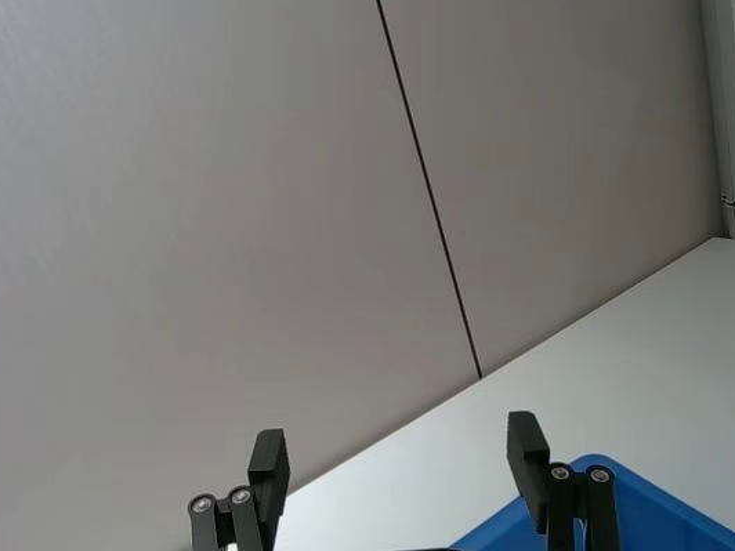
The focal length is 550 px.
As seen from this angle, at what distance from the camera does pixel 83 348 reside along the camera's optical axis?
0.425 m

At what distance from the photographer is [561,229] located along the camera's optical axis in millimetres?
629

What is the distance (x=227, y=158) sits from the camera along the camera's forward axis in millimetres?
449

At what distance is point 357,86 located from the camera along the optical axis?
0.489 meters

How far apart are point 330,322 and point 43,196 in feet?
0.840

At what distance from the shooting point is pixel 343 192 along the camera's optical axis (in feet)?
1.644

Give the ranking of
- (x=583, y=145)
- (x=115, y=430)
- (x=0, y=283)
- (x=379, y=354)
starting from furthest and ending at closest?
(x=583, y=145) > (x=379, y=354) > (x=115, y=430) > (x=0, y=283)

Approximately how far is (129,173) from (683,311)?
58.5cm

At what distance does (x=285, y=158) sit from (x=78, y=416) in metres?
0.266

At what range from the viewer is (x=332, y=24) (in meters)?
0.468

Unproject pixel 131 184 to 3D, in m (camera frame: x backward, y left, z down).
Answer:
(-0.421, 0.182, -0.071)

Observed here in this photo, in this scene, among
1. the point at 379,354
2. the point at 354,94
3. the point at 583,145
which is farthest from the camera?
the point at 583,145

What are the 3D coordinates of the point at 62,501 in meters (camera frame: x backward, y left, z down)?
(-0.438, 0.240, 0.179)

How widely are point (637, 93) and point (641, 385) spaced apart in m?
0.354

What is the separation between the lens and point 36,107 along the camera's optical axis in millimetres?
385

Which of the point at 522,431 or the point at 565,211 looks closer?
the point at 522,431

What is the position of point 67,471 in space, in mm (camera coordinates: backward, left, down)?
(-435, 236, 154)

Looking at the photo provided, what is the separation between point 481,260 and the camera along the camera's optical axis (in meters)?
0.586

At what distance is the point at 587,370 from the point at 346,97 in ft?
1.200

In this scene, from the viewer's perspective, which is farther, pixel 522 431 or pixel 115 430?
pixel 115 430

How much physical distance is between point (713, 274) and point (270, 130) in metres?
0.565

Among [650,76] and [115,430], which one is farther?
[650,76]

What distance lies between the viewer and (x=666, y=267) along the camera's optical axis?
28.21 inches
